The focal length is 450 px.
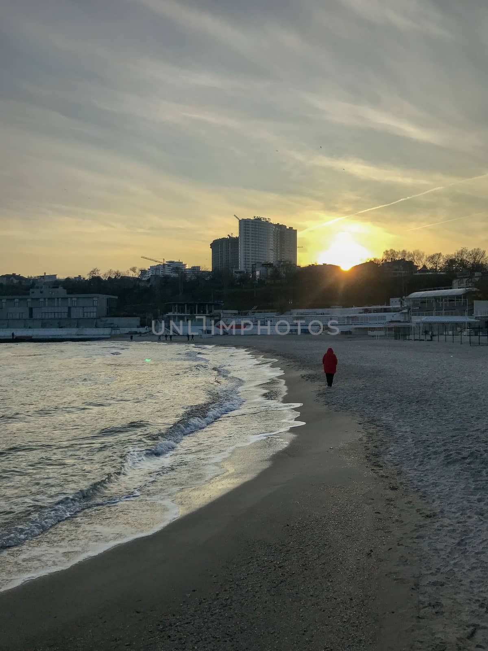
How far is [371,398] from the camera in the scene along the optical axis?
15.7 metres

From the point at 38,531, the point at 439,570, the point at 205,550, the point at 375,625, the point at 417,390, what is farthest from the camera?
the point at 417,390

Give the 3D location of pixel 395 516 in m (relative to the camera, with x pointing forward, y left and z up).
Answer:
(5.96, -2.01, -2.54)

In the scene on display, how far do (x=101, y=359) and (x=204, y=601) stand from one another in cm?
4260

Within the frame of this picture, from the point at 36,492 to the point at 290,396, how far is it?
11073 millimetres

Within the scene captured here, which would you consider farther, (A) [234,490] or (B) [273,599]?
(A) [234,490]

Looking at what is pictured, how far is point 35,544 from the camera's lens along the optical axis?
20.0ft

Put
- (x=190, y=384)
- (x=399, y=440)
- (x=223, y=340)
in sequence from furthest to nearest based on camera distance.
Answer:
(x=223, y=340), (x=190, y=384), (x=399, y=440)

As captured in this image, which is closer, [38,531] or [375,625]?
[375,625]

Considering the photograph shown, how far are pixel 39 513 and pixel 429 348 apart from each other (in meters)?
38.7

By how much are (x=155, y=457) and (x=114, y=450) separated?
1.17 meters

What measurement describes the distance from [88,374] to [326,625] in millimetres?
28237

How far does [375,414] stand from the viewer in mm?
13023

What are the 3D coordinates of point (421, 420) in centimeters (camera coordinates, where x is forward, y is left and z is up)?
(1159, -458, -245)

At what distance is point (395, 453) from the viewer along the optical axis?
9.02m

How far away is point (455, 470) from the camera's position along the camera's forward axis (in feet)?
24.9

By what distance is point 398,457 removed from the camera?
8.72m

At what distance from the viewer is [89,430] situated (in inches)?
525

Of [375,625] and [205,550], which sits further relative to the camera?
[205,550]

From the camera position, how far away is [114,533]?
6.23 metres

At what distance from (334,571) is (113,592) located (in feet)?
7.56

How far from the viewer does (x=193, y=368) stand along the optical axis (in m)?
32.5

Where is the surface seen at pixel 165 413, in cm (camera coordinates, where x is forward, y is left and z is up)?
(1547, 271, -302)
